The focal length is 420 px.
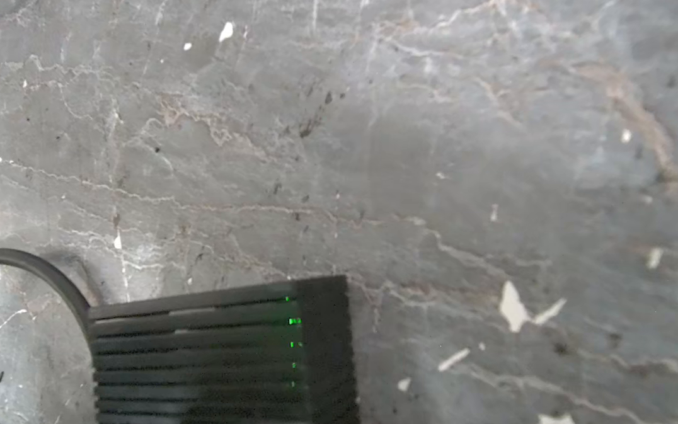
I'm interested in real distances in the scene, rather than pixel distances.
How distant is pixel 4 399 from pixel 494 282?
19.4 cm

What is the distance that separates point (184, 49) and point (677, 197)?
0.452ft

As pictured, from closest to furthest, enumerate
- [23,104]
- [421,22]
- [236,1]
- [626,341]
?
[626,341] → [421,22] → [236,1] → [23,104]

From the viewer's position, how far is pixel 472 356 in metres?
0.098

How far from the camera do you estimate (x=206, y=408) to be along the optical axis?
9.1cm

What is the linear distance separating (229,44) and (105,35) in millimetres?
63

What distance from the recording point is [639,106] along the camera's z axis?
0.092m

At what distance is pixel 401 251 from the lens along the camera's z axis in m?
0.106

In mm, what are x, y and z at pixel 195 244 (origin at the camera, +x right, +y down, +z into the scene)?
(-46, 10, 131)

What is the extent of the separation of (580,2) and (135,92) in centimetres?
13.5

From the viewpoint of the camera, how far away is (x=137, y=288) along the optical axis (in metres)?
0.139

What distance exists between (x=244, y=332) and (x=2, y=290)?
0.149 meters

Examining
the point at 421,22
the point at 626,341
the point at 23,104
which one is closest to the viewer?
the point at 626,341

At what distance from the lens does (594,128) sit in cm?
9.4

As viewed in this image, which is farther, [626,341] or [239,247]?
[239,247]

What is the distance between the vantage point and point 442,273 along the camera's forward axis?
102 millimetres

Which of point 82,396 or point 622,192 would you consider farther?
point 82,396

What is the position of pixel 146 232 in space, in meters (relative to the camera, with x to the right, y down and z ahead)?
(-0.067, 0.007, 0.140)

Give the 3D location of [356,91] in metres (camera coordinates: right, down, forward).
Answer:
(0.004, -0.030, 0.116)

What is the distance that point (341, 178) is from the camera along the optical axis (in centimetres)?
11.4

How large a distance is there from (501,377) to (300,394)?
0.044 metres

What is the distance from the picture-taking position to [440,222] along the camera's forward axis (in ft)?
0.339

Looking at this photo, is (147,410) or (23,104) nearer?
(147,410)
